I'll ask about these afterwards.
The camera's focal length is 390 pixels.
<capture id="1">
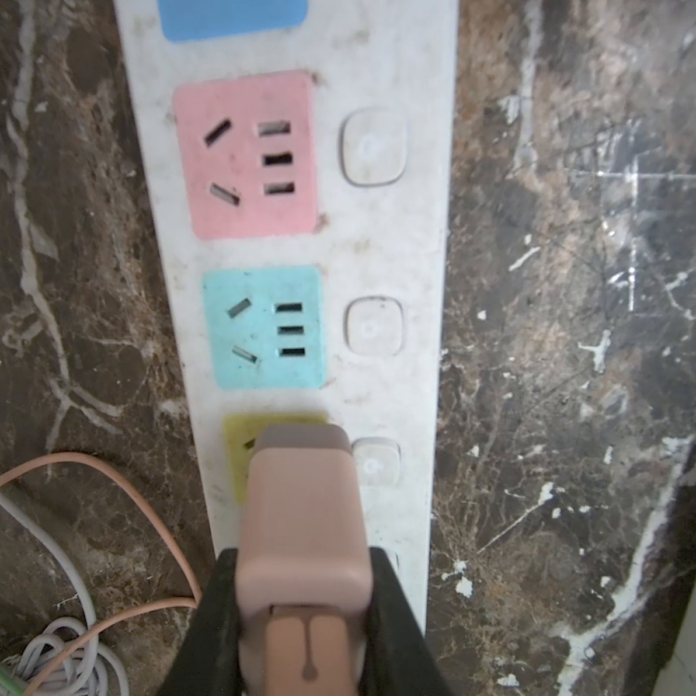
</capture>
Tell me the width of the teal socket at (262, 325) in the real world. That'd be about 33 mm.
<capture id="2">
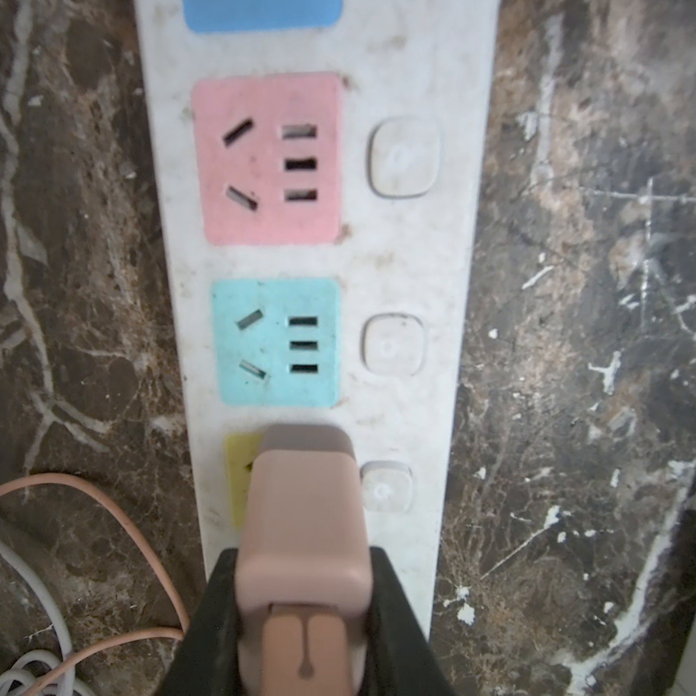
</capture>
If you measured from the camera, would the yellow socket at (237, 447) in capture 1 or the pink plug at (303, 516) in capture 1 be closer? The pink plug, it seems.
